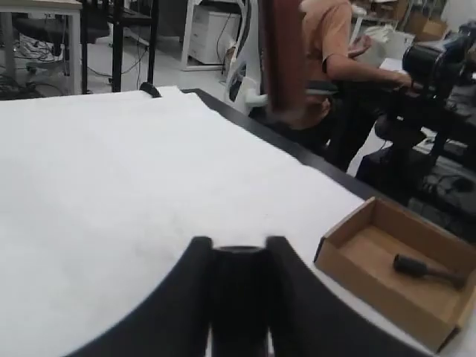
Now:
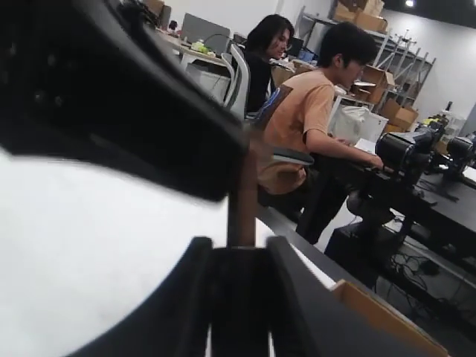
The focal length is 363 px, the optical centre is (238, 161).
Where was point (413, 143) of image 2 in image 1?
[444, 52]
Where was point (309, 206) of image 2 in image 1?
[335, 137]
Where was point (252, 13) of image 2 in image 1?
out of view
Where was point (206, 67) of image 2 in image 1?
[214, 6]
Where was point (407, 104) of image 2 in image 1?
[435, 15]
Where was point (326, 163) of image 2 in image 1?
[349, 89]
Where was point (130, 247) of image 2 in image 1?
[159, 188]
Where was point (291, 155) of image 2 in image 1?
[312, 86]
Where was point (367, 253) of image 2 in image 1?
[399, 177]
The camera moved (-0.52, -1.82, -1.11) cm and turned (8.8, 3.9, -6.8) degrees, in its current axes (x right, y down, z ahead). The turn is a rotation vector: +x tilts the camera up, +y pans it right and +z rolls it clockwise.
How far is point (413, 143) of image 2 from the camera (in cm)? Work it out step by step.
Match in image 1: (444, 52)
Lens distortion: small
Without the rotation = (444, 52) rotated by (-8.8, -3.9, 6.8) degrees = (415, 135)
Parallax in y = 135 - 143 = -8 px, too small to triangulate
Depth ~ 106.0 cm
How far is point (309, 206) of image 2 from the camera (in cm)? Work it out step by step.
Match in image 1: (335, 137)
Lens distortion: small
Without the rotation = (335, 137) rotated by (-8.8, -3.9, 6.8) degrees = (308, 203)
Parallax in y = 203 - 206 = -3 px, too small to triangulate
Depth ~ 156.5 cm
